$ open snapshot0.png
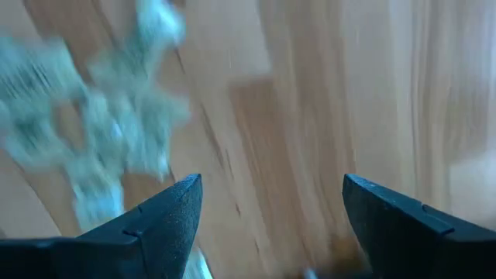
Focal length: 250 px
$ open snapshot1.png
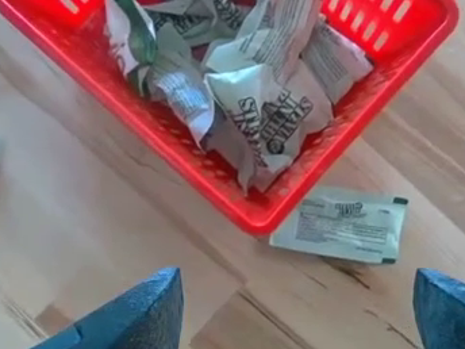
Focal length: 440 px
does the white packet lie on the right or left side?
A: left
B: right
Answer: B: right
